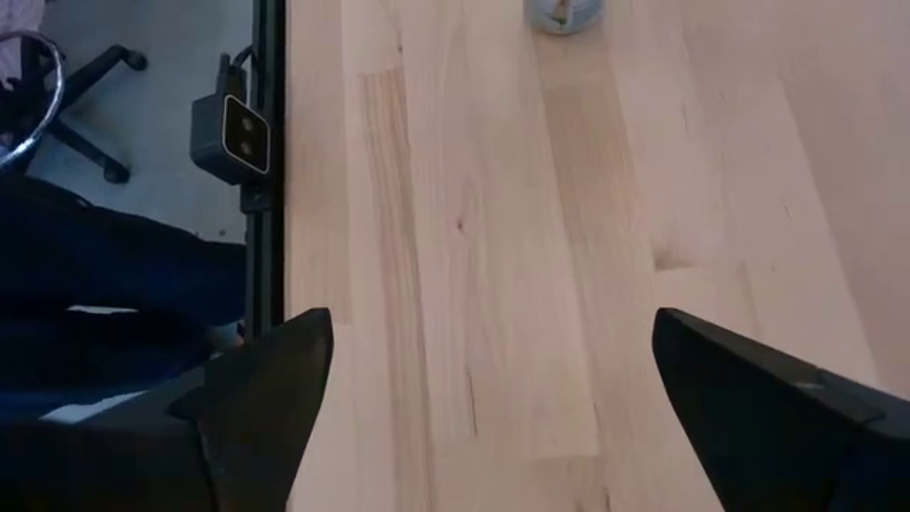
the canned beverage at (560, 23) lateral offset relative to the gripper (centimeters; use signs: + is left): -6.1
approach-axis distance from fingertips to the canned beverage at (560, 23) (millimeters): 253
